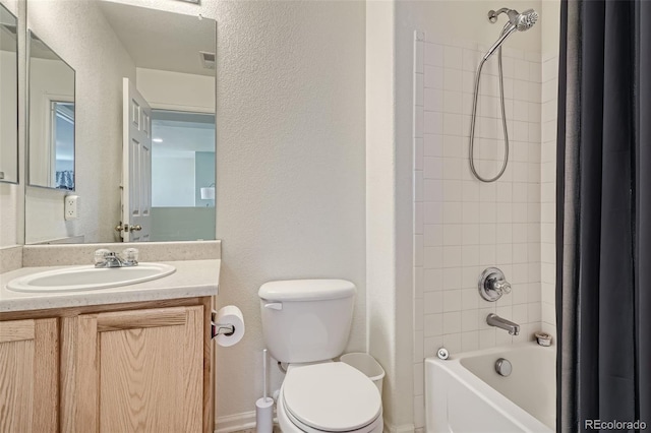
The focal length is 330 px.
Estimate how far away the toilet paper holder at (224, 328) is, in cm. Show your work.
Endpoints: (214, 311), (214, 337)
Real size ≈ 10.2 cm
Apparent size = 337 - 311 = 26 px
Depth = focal length · real size / apparent size = 330 · 10.2 / 26 = 129.5 cm
